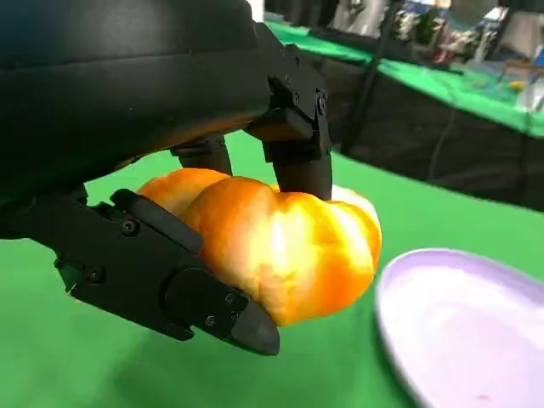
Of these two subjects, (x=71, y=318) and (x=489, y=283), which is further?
(x=489, y=283)

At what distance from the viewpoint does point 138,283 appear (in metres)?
0.08

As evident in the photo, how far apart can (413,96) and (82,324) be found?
2.969 feet

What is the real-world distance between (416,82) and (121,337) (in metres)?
0.91

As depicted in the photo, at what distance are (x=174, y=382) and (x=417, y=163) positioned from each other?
920mm

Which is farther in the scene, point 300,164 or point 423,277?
point 423,277

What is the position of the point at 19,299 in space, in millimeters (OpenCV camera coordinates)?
(-163, 60, 210)

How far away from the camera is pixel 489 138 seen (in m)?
0.85

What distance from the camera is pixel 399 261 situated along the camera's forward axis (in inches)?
11.01

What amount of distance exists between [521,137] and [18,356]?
102.5 centimetres

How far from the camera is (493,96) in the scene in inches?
34.80

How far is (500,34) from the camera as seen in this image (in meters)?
1.99

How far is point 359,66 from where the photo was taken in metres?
0.91

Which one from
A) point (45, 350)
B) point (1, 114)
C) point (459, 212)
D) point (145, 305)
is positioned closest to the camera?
point (1, 114)

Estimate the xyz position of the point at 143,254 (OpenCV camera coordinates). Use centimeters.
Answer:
(-3.3, 1.2, 8.2)

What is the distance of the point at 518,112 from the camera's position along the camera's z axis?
813mm

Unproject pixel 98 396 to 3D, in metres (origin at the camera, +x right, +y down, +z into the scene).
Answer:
(-0.093, 0.100, 0.172)

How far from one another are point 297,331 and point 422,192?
0.33 m

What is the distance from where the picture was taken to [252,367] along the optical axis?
203 millimetres

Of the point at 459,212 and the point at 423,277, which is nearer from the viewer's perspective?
the point at 423,277

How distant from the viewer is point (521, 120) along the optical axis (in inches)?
32.03

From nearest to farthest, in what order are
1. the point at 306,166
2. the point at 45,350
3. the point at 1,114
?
the point at 1,114 < the point at 306,166 < the point at 45,350

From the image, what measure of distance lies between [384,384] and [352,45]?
1.03 m
